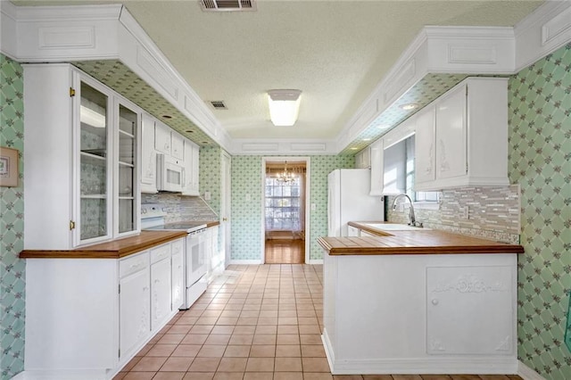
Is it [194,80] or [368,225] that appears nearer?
[194,80]

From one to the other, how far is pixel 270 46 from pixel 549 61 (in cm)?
183

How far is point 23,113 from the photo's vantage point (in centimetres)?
199

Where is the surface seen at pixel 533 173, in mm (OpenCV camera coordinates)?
(1629, -108, 1977)

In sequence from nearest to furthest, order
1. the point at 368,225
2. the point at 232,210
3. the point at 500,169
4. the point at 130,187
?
the point at 500,169, the point at 130,187, the point at 368,225, the point at 232,210

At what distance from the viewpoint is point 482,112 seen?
2203 mm

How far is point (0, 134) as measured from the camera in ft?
6.00

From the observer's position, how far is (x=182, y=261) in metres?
3.29

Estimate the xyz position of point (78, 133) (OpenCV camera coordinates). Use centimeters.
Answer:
(-141, -39, 206)

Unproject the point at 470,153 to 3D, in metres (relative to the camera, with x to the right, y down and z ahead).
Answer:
(1.34, -0.26, 2.19)

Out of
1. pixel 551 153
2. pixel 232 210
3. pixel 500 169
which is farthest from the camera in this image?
pixel 232 210

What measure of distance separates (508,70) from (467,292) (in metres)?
1.60

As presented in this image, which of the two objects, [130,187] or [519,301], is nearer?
[519,301]

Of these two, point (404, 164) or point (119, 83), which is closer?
point (119, 83)

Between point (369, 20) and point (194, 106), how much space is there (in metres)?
2.14

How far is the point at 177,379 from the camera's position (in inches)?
81.3

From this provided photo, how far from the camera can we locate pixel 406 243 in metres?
2.29

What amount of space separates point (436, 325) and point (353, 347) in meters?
0.61

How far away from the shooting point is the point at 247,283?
4410mm

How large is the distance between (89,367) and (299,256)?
487 centimetres

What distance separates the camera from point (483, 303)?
2.13m

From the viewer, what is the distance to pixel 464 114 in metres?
2.25

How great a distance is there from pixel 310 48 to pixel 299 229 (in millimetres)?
7657
